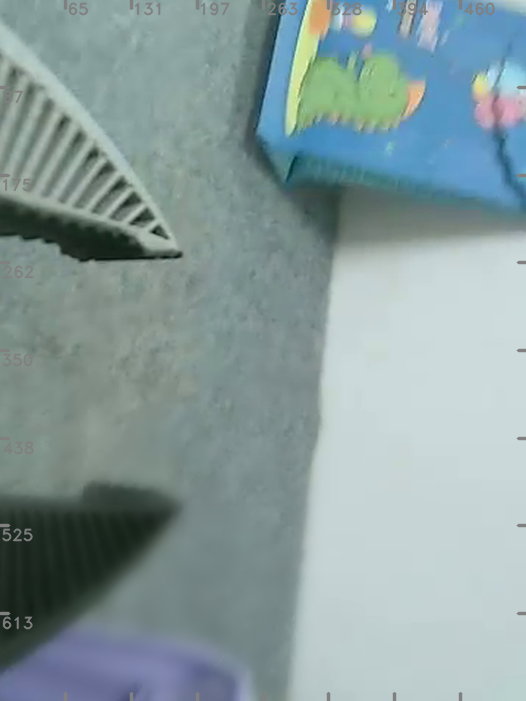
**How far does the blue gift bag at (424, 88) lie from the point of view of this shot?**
I'd say 52.5 cm.

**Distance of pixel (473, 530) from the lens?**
That's 50.4 cm.

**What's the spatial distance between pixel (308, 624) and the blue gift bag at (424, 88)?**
Estimated: 44.3 cm.

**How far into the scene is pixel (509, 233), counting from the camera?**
Pixel (509, 233) sits about 55.2 cm away.

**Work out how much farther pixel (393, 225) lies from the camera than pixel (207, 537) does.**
Close to 14.9 cm.

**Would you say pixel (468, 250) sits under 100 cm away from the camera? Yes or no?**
yes

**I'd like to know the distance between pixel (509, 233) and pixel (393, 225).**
Around 10.6 cm, point to point.

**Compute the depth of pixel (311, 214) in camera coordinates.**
Roughly 59.7 cm from the viewpoint.

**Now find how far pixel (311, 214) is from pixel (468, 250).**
Roughly 14.2 cm.

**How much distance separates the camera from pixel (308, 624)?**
It's roughly 55.0 cm from the lens.

